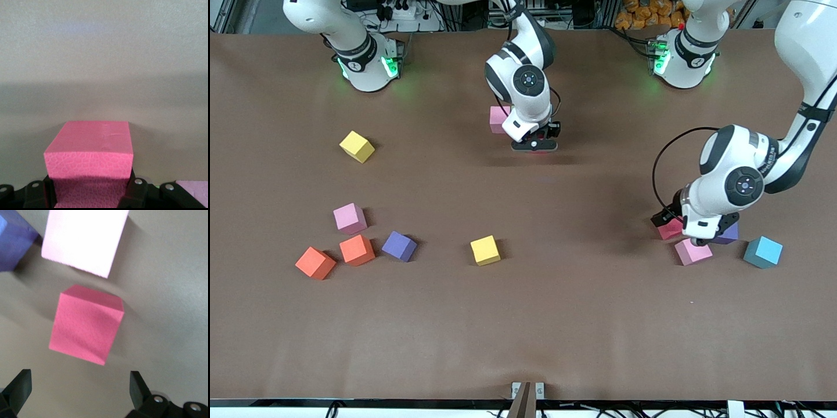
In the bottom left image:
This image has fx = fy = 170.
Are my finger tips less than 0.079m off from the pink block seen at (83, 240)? no
